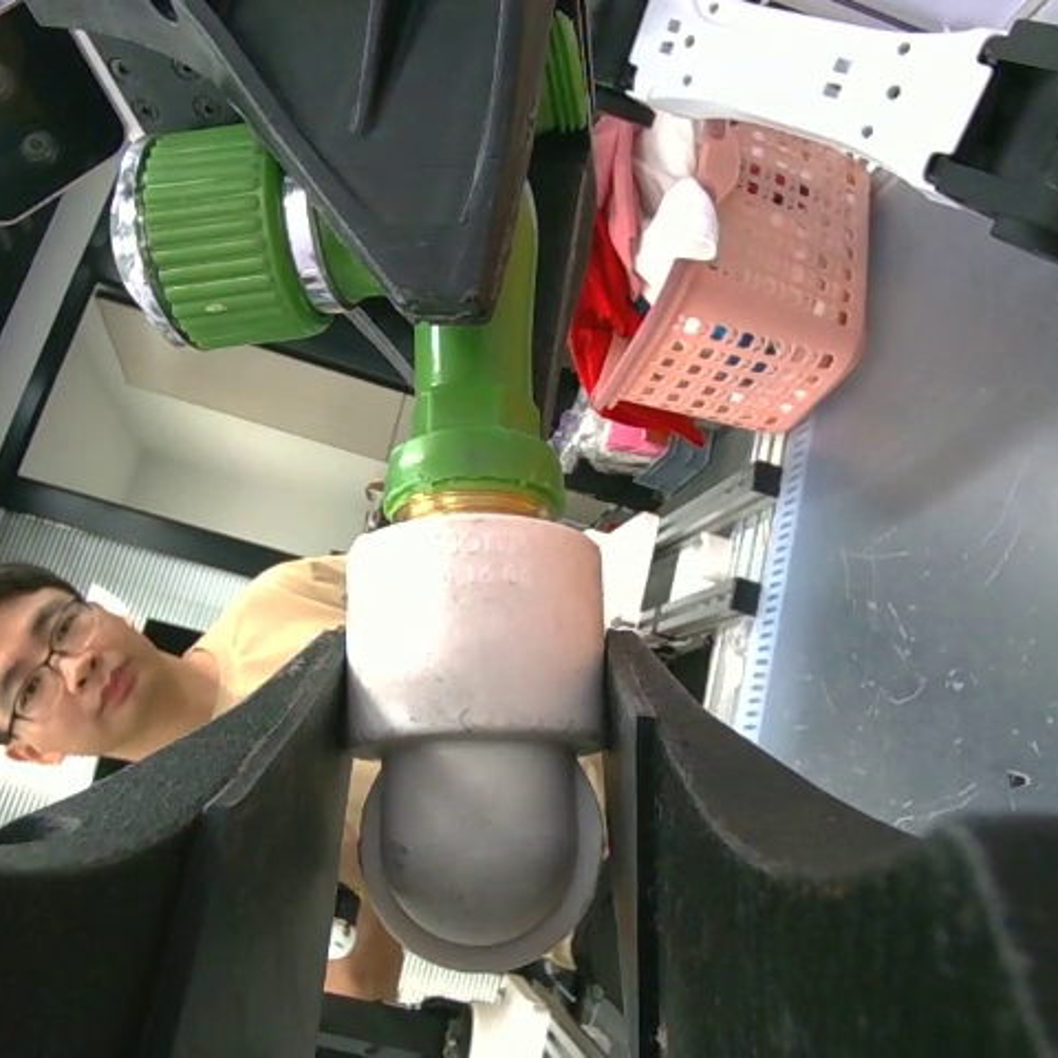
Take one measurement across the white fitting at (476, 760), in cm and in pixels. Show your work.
Physical size ≈ 5.9 cm
Edge pixels: (476, 514), (476, 970)
Size in pixels = 970 - 514 = 456 px
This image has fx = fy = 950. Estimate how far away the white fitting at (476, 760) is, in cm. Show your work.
Distance from the camera = focal length · physical size / size in pixels = 950 · 5.9 / 456 = 12.3 cm
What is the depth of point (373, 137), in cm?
13.8
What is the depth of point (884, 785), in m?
0.560
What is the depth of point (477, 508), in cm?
13.7
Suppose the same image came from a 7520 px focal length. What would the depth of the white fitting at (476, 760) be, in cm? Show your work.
Distance from the camera = focal length · physical size / size in pixels = 7520 · 5.9 / 456 = 97.3 cm
